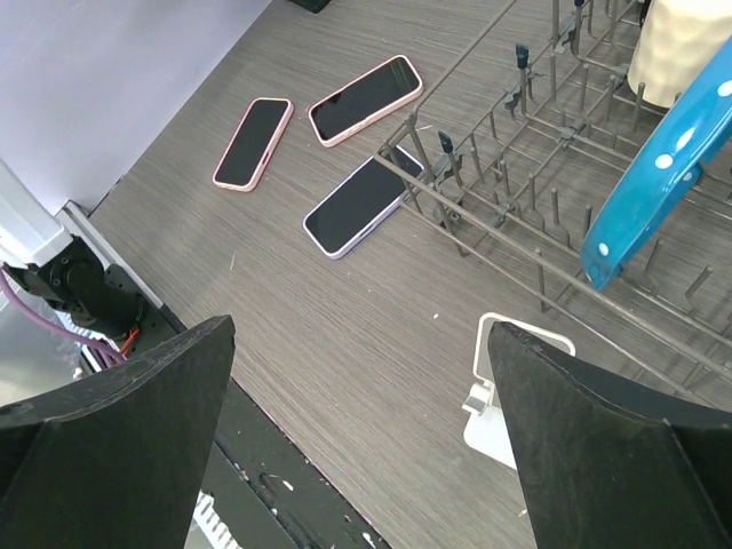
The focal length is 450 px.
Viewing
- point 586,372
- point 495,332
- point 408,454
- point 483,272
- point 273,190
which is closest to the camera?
point 586,372

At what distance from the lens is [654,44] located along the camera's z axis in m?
0.36

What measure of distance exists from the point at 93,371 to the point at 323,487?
0.38m

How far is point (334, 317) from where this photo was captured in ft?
1.61

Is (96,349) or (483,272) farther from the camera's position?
(96,349)

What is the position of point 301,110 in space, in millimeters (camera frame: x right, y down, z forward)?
(-94, -233, 635)

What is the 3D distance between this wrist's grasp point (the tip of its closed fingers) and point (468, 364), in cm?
29.5

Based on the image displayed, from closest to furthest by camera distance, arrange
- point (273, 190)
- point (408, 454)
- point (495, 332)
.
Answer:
1. point (495, 332)
2. point (408, 454)
3. point (273, 190)

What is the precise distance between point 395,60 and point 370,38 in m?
0.08

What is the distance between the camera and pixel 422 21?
2.015ft

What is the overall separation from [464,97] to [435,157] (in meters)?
0.09

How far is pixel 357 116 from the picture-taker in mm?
579

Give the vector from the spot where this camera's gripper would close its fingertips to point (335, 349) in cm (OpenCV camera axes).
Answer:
(-3.1, 6.2, 32.7)

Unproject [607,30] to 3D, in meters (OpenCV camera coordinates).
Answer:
(0.267, -0.271, 0.492)

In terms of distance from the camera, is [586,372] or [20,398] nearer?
[586,372]

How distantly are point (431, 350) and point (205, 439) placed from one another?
33.4 centimetres

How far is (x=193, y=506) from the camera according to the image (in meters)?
0.12

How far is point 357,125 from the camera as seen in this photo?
57.4 cm

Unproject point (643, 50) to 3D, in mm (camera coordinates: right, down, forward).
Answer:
(237, -192, 381)

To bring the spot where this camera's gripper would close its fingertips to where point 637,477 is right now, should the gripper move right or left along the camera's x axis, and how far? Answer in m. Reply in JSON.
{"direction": "right", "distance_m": 0.044}

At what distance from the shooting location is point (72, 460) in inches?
2.69

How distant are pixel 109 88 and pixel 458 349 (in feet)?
2.29

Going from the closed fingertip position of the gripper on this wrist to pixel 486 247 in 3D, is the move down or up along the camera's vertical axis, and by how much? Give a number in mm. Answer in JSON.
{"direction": "up", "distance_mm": 45}

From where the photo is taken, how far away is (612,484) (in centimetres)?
7.5

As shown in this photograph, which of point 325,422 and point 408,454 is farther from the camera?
point 325,422

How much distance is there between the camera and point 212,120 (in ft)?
2.30

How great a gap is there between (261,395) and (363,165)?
0.956 feet
